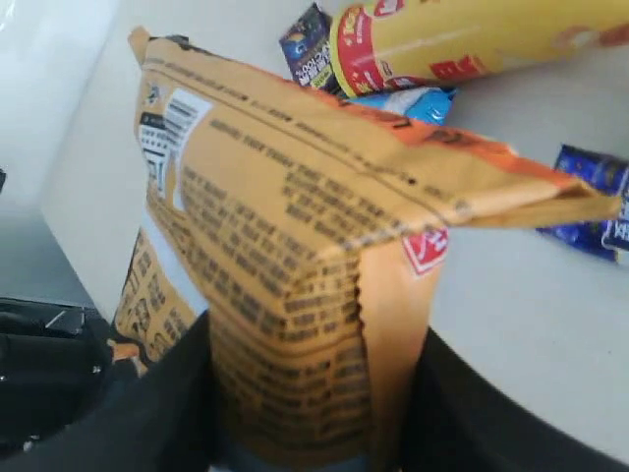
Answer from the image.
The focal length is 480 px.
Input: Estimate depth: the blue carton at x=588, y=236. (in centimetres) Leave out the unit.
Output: 23.0
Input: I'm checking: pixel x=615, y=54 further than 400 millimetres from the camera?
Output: No
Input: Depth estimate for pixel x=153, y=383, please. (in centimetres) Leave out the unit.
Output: 8.3
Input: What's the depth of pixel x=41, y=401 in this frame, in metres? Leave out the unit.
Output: 0.502
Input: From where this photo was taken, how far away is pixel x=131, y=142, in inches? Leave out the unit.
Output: 27.0
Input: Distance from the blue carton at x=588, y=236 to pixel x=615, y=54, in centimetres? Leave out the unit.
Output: 11.7
